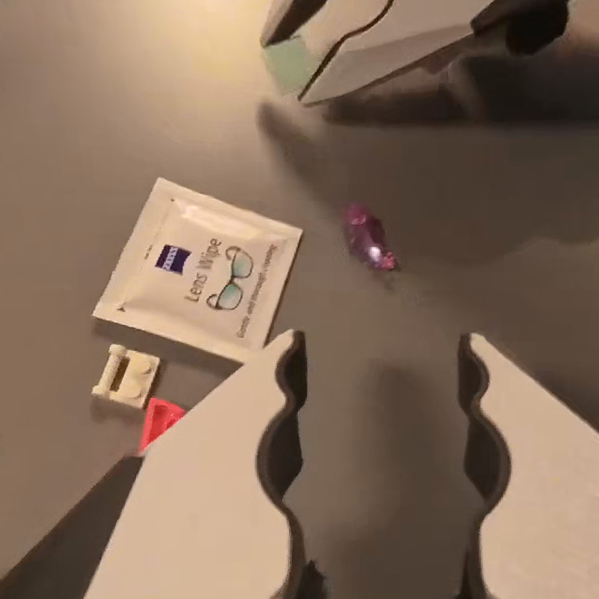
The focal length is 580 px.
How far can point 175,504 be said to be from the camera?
0.084m

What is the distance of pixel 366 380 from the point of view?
19.0cm

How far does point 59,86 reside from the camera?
0.225 meters

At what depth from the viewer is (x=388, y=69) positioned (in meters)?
0.213

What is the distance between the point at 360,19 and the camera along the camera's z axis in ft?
0.868

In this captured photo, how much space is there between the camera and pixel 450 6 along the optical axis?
19.9 cm

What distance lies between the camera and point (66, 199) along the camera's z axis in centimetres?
20.6

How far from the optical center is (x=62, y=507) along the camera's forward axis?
0.162 m

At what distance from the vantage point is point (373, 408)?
0.611ft
